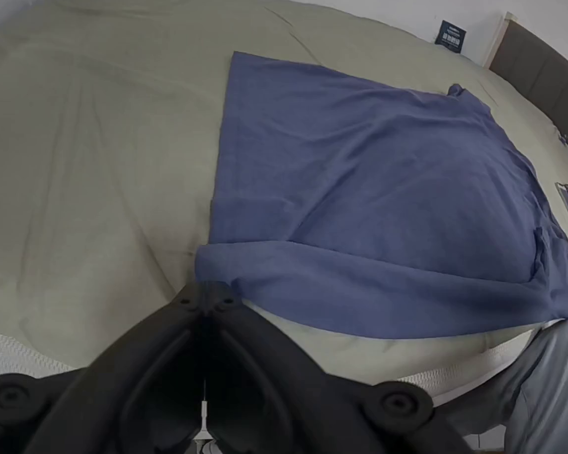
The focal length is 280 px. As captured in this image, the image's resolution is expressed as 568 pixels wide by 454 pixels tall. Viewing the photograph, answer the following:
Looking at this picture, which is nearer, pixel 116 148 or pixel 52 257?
pixel 52 257

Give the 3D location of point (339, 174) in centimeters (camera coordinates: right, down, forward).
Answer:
(6.0, -5.3, 29.6)

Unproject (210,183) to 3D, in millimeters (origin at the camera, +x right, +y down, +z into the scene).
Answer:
(-66, -39, 249)

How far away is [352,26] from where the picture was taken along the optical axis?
2.393 ft

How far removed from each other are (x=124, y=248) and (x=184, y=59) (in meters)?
0.322

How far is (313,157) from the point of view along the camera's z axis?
304mm

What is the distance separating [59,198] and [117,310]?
118mm

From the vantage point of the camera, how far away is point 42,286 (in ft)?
0.506

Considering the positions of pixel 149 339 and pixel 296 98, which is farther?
pixel 296 98

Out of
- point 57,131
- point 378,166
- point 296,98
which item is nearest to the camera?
point 57,131

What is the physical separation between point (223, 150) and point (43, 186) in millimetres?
185

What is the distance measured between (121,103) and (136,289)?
0.231 meters

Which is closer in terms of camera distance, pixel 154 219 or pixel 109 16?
pixel 154 219

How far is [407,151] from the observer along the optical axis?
1.169 ft

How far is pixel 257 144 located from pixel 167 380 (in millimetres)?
260

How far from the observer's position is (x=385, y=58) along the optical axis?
23.33 inches

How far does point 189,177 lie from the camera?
24.5cm

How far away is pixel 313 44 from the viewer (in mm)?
519

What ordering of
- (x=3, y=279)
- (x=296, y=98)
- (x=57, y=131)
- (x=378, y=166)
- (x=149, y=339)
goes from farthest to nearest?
1. (x=296, y=98)
2. (x=378, y=166)
3. (x=57, y=131)
4. (x=3, y=279)
5. (x=149, y=339)

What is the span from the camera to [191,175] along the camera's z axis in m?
0.247

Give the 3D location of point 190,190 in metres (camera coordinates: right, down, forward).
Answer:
(-0.082, -0.031, 0.238)

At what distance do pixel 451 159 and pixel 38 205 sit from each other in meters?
0.517

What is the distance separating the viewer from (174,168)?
0.806 feet
